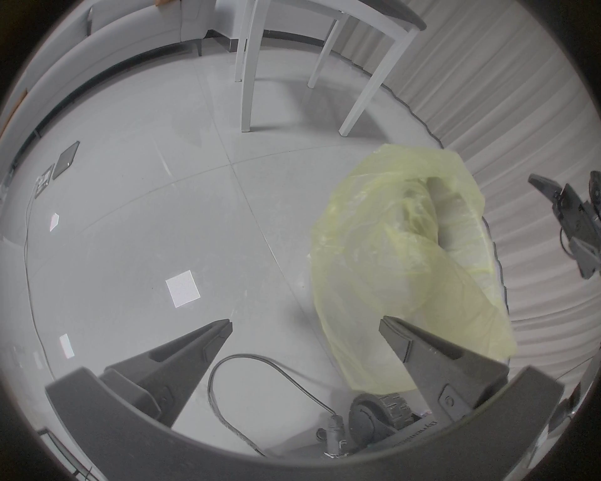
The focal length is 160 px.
<question>Taking the surface at (x=317, y=359) as the reference, how far behind it is the surface at (x=191, y=160) in depth in millimetres?</question>
<answer>That's about 43 mm.</answer>
<question>Taking the surface at (x=283, y=353) as the reference, how far behind it is the surface at (x=256, y=193) in depth in millimetres?</question>
<answer>That's about 79 mm.</answer>
<question>Taking the surface at (x=293, y=285) as the reference, how far behind it is the surface at (x=224, y=109) in depth in millimetres?</question>
<answer>That's about 88 mm.</answer>
<question>I want to know how far the surface at (x=187, y=206) is from the camera. In millimetres, please.</question>
<answer>285 mm, roughly.</answer>
<question>Next, the distance between the surface at (x=256, y=193) and the surface at (x=283, y=353). In millimetres, please.</question>
<answer>They're about 324 mm apart.</answer>
<question>What's the straight distance from the surface at (x=224, y=109) over to the surface at (x=187, y=206) in millimetres?</question>
<answer>Approximately 359 mm.</answer>
